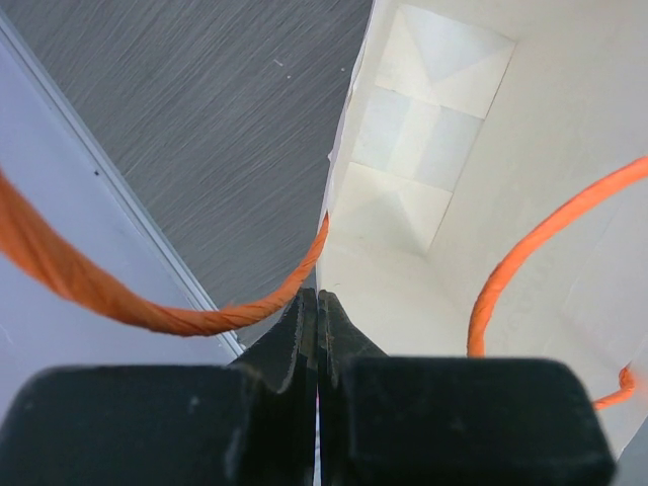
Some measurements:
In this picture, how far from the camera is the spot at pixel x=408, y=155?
14.7 inches
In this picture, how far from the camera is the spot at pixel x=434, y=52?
13.5 inches
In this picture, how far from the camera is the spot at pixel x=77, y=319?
16.5 inches
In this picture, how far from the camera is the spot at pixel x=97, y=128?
18.9 inches
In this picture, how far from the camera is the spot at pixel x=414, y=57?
13.7 inches
